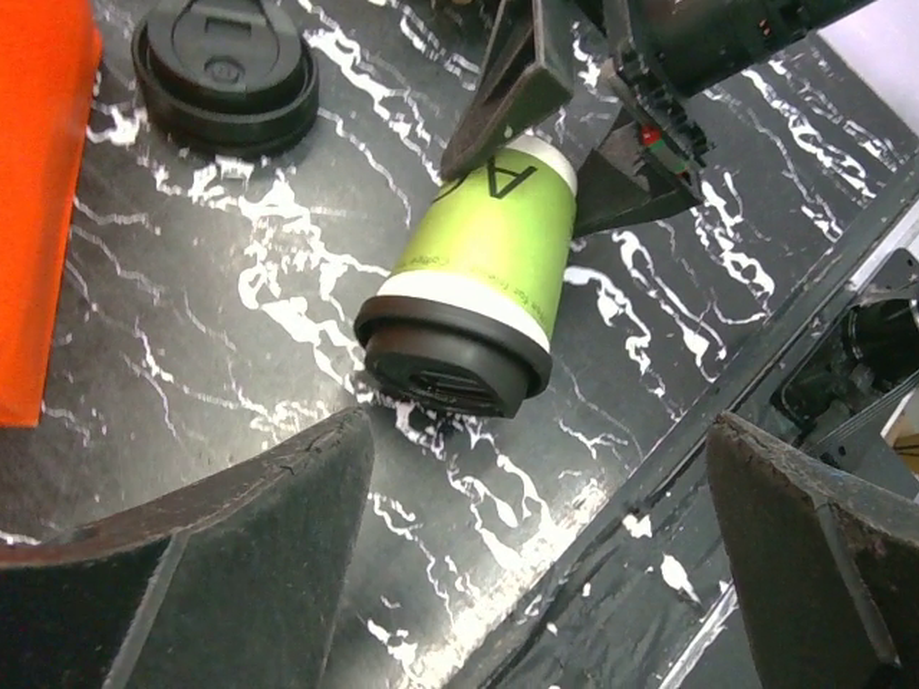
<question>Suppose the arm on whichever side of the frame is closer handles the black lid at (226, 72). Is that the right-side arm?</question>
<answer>no</answer>
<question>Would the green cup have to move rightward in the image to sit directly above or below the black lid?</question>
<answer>no</answer>
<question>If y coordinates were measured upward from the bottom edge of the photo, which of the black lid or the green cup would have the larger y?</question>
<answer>the black lid</answer>
